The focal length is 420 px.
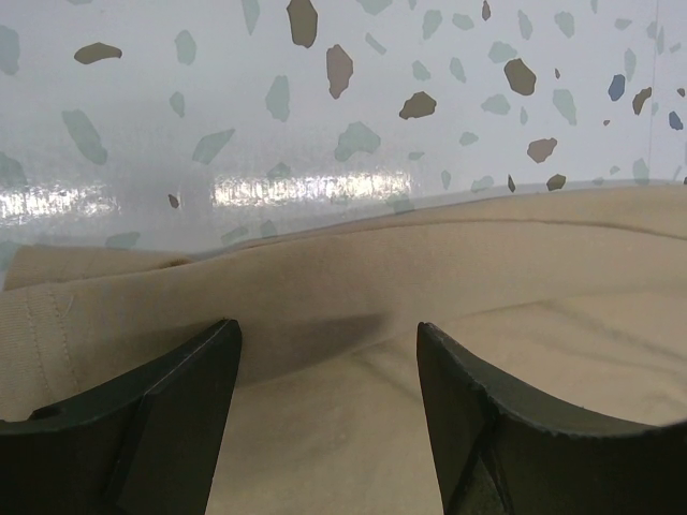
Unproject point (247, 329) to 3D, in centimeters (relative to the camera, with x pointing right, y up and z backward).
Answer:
(-3.9, -2.6, -15.8)

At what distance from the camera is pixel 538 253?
8.21 inches

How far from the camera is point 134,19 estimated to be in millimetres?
143

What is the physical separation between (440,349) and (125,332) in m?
0.107

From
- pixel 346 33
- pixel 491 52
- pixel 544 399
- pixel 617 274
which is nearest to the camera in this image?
pixel 544 399

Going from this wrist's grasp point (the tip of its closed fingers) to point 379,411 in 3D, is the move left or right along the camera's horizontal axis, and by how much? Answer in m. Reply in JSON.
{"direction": "right", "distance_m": 0.022}

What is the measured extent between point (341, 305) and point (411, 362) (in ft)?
0.173

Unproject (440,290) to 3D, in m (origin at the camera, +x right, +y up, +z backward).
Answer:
(0.041, -0.013, -0.189)

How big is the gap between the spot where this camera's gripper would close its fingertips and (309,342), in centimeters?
2.3

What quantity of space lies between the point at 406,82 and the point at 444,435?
0.479ft

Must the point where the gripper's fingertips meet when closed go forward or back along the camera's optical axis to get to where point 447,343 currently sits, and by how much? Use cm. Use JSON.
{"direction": "back", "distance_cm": 3.1}

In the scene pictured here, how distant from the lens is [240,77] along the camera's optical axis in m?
0.158

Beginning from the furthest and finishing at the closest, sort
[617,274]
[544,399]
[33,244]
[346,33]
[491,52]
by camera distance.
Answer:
[617,274]
[491,52]
[346,33]
[33,244]
[544,399]

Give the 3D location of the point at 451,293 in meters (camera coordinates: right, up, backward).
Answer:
(0.046, -0.015, -0.191)

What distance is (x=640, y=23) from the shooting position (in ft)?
0.769

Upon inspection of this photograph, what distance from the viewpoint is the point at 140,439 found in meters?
0.075

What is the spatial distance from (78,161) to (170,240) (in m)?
0.039

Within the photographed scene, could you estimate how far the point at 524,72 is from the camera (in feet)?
0.682

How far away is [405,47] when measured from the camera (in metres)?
0.182

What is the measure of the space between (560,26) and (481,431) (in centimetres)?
22.1

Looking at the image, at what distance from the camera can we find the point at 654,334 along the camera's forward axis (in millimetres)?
268

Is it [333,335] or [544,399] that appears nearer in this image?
[544,399]

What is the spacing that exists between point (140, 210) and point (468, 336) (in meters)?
0.159

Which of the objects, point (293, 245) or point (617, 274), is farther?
point (617, 274)

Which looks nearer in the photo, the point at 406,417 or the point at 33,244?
the point at 33,244

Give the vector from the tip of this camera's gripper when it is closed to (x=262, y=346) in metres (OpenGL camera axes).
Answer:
(-0.026, -0.008, -0.013)

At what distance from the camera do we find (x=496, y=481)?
71 mm
